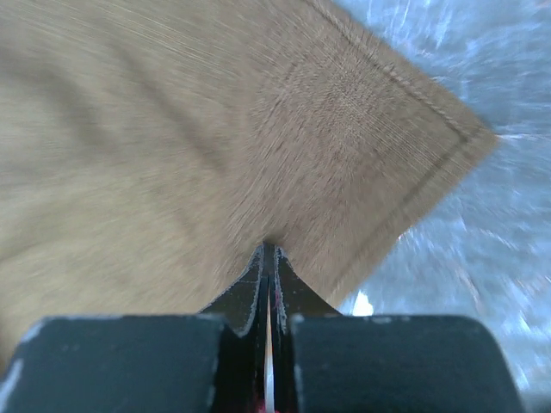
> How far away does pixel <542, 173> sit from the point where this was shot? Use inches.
about 5.4 in
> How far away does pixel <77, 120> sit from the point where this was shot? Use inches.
about 7.1 in
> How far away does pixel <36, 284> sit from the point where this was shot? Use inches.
about 8.7 in
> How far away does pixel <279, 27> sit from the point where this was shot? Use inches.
about 5.7 in
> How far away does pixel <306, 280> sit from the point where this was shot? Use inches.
about 6.9 in
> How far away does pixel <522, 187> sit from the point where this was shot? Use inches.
about 5.6 in
